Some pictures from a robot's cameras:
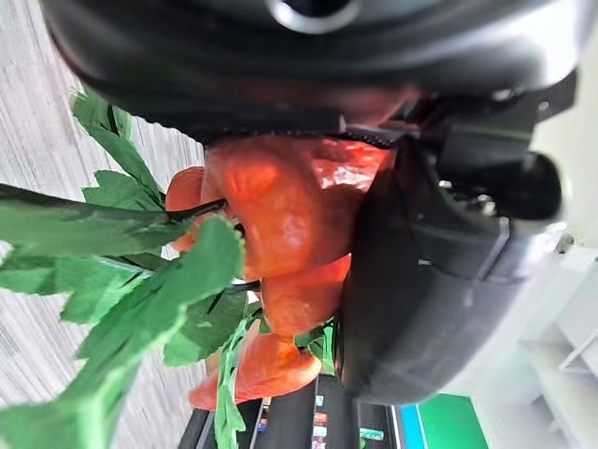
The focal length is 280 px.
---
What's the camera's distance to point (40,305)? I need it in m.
Around 0.850 meters
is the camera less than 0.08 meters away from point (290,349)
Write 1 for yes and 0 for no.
0
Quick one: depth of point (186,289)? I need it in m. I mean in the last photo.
Around 0.065 meters
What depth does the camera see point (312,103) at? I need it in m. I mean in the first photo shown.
Around 0.053 meters
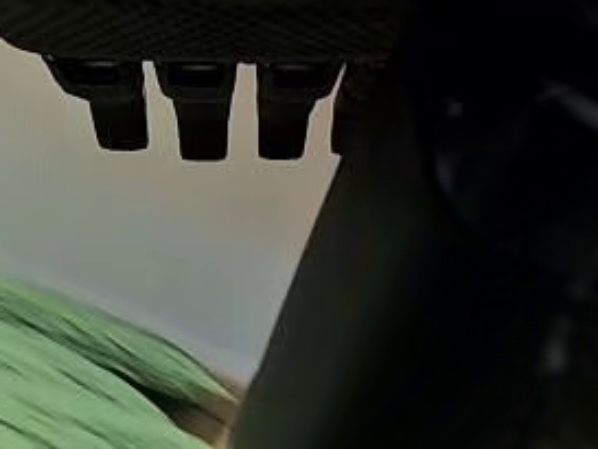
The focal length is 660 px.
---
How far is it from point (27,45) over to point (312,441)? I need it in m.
Around 0.063 meters
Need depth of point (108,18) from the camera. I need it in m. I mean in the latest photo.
Around 0.076 meters
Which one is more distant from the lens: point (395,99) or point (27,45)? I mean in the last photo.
Point (27,45)
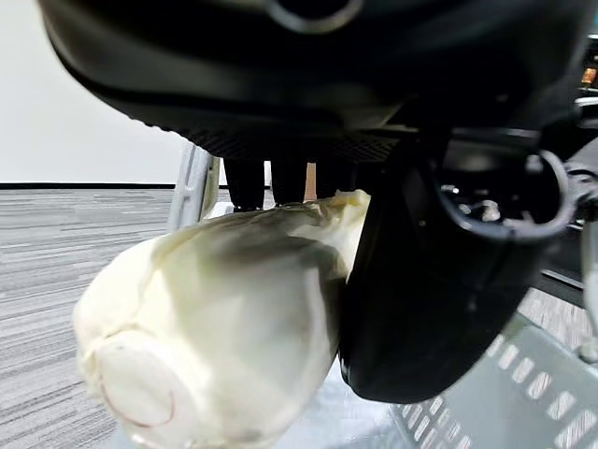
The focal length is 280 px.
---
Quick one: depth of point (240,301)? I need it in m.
Around 0.070 meters
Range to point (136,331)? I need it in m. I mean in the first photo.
Around 0.060 meters
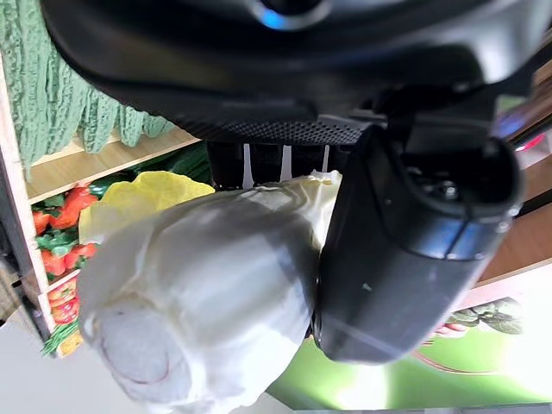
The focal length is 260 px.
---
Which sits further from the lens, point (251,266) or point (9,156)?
Point (9,156)
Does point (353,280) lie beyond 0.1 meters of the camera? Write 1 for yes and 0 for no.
0
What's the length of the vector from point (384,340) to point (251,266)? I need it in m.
Around 0.041 meters
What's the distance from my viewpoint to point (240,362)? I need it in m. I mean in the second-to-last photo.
Around 0.067 meters
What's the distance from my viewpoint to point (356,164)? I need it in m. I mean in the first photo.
Around 0.071 meters
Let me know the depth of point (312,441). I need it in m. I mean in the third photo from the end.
Around 0.060 meters
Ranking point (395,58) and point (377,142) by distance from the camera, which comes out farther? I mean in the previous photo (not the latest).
Point (377,142)
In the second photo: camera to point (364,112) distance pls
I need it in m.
Around 0.061 meters
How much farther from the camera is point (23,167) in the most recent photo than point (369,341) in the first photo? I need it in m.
0.261 meters
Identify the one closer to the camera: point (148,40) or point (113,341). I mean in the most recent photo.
Point (148,40)
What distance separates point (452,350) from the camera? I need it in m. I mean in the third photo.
Around 0.064 meters
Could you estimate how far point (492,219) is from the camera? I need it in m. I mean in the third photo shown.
Around 0.050 meters
